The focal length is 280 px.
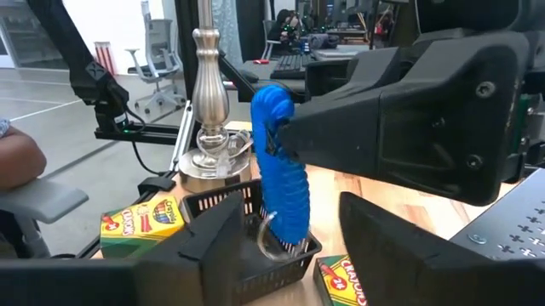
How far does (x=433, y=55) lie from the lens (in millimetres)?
103

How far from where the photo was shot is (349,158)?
9.5 cm

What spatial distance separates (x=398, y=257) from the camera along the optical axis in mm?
70

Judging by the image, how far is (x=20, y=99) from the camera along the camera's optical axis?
337.1 cm

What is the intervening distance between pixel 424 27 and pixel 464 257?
12.8 cm

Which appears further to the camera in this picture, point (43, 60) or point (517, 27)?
point (43, 60)

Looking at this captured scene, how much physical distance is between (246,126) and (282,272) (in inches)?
19.53

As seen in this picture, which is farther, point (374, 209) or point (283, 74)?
point (283, 74)

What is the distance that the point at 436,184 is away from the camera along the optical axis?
0.104m

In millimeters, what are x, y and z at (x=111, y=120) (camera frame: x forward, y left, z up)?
(638, 370, 80)

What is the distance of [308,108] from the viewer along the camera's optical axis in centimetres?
9.3

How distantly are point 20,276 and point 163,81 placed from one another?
3.375m

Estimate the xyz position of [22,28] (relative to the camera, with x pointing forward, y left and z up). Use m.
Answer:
(4.044, 3.651, 1.866)

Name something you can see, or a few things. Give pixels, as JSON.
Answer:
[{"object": "metal ring", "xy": [267, 240]}]

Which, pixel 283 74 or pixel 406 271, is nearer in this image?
pixel 406 271

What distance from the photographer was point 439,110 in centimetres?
10.3

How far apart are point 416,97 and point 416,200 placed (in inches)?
15.84

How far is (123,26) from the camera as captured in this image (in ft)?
10.752
